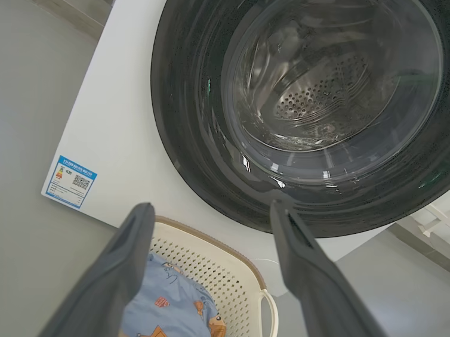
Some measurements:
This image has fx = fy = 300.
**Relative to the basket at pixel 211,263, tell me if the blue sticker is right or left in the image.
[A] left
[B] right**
A

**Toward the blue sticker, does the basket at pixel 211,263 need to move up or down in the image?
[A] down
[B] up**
B

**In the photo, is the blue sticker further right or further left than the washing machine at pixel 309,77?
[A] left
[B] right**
A

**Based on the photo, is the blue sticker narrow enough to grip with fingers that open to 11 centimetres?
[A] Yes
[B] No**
A

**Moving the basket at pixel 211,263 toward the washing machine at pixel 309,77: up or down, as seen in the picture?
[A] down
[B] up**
B

